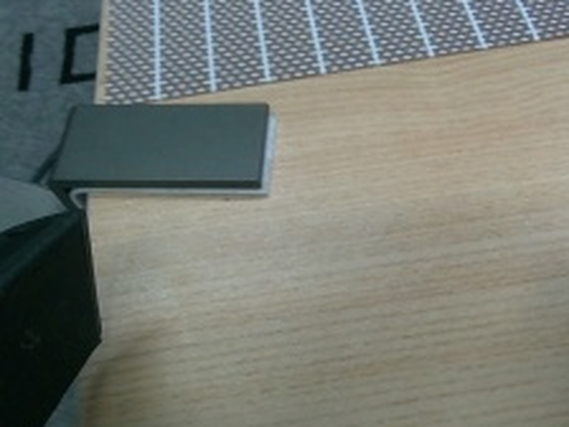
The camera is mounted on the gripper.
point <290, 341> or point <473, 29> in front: point <290, 341>
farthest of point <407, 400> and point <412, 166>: point <412, 166>
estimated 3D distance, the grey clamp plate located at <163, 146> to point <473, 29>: 0.079 m
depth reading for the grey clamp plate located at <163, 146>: 0.118 m
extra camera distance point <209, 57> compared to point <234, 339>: 0.036 m
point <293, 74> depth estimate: 0.130 m
